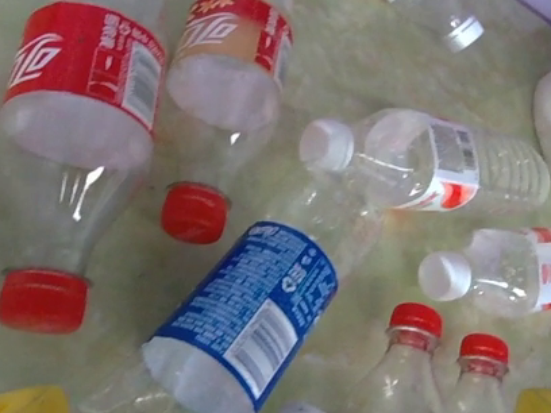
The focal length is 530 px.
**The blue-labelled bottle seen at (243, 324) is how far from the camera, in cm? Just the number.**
21.0

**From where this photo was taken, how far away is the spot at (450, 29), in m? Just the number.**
0.463

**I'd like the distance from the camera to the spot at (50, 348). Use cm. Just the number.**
22.1

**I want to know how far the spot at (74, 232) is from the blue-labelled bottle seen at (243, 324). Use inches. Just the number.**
2.9

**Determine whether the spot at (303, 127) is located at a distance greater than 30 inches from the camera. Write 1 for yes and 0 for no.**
0

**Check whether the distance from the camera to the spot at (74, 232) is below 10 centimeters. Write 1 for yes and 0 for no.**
0

